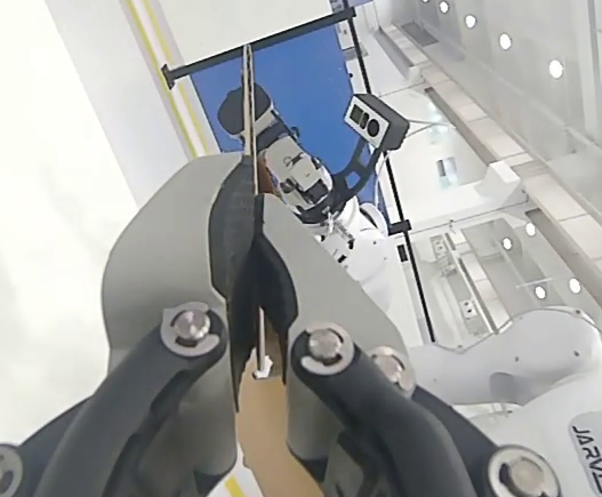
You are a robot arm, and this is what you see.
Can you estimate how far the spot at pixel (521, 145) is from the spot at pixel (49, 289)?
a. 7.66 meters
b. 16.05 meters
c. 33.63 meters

a. 7.66 meters

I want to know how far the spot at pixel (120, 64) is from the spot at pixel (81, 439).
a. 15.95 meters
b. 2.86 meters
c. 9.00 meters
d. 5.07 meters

b. 2.86 meters

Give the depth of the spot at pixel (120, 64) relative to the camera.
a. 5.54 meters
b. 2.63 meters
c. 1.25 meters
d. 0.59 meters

b. 2.63 meters

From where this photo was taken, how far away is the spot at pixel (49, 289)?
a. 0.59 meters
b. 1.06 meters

a. 0.59 meters

